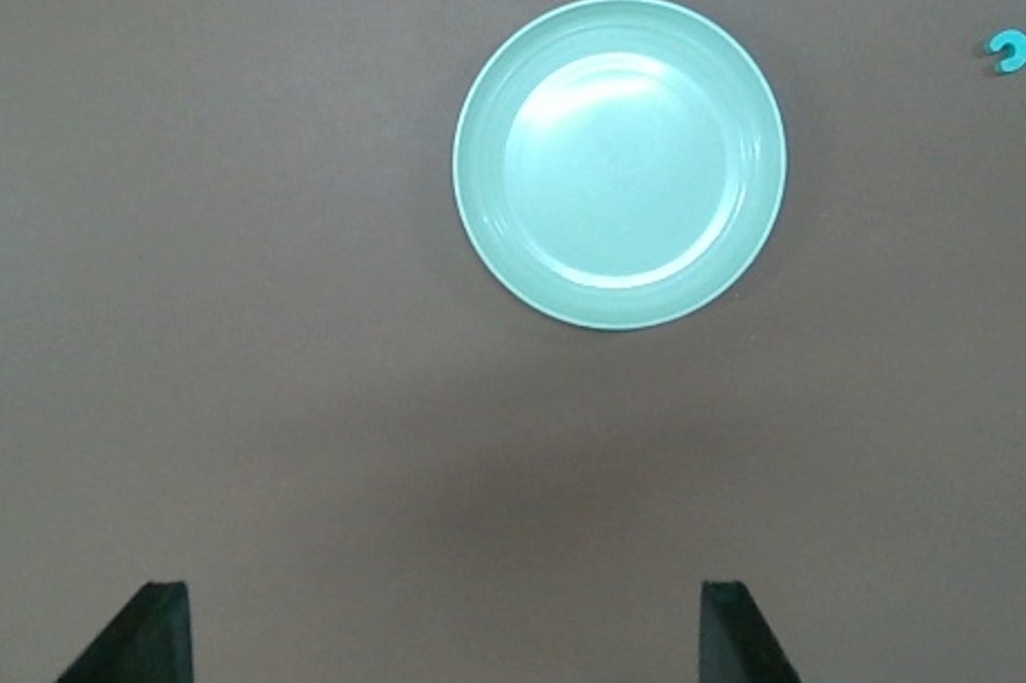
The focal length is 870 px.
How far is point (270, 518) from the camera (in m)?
0.570
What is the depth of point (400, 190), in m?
0.545
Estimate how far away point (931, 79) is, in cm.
52.7
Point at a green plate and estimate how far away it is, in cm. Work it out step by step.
Position in the image: (621, 150)
Opposite edges: (501, 280), (737, 43)
Size in pixels = sqrt((737 - 501)^2 + (280 - 43)^2) = 334 px
Actual size ≈ 19.7 cm
Depth = focal length * actual size / size in pixels = 870 * 19.7 / 334 = 51.3 cm
